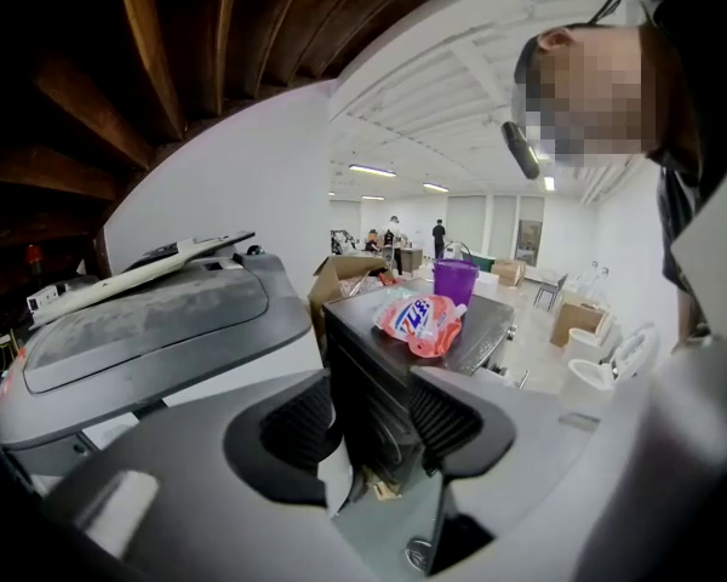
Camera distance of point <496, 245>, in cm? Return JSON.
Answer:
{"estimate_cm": 485.3}
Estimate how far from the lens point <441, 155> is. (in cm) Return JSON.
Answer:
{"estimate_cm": 289.6}
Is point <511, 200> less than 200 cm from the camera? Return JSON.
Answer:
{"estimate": false}
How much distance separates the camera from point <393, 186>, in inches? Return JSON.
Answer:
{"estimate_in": 181.8}
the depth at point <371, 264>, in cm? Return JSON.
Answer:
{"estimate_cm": 138.4}
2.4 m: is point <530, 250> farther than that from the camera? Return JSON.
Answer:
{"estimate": true}
